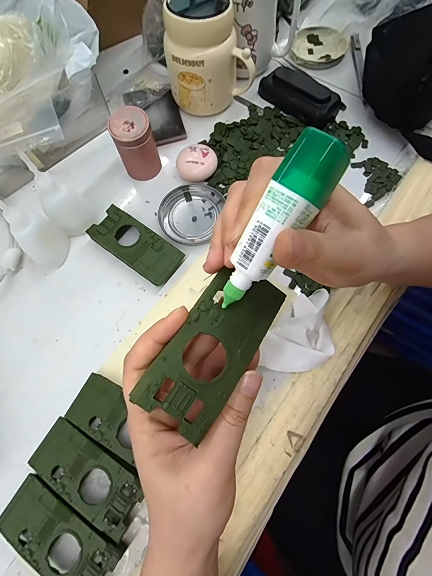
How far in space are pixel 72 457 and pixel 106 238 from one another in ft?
0.702

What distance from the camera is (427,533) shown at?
225 millimetres

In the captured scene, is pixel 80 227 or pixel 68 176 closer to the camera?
pixel 80 227

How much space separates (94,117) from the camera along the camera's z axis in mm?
393

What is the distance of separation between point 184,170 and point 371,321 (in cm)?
26.7

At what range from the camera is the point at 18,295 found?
33.7 cm

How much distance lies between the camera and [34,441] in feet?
0.923

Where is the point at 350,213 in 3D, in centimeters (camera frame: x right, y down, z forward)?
(8.0, -4.4, 18.0)

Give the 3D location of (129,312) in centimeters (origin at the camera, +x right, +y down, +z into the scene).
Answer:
(-9.3, 2.6, 32.4)

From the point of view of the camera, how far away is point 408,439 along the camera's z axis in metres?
0.373

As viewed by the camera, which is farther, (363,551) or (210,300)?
(363,551)

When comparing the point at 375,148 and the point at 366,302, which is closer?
the point at 366,302

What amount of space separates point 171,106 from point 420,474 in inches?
19.60

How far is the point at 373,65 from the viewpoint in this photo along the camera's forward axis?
1.184 ft

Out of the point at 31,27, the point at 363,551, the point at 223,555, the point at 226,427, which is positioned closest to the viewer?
the point at 226,427

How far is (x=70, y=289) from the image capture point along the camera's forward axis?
0.336m

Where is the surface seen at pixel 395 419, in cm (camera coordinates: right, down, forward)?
(24.2, 17.8, 40.9)

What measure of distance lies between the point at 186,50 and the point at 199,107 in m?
0.064

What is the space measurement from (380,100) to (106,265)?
0.380 m

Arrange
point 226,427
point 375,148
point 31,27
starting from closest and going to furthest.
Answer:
point 226,427, point 31,27, point 375,148

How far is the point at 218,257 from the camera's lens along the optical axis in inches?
7.14

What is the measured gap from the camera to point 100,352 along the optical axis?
12.18 inches

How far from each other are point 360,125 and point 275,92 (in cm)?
11.9
